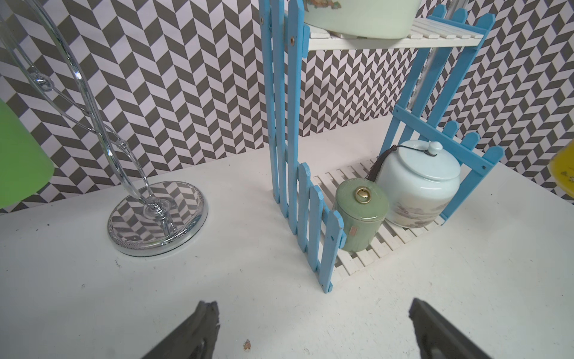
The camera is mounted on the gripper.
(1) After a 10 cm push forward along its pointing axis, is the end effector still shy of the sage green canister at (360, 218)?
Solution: Yes
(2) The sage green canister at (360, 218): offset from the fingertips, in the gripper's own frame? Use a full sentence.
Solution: Using the gripper's own axes, the move from the fingertips to the sage green canister at (360, 218) is 8.0 cm right, 7.3 cm down and 18.1 cm forward.
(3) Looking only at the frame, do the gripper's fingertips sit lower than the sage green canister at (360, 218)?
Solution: Yes.
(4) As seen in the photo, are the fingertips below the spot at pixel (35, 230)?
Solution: Yes.
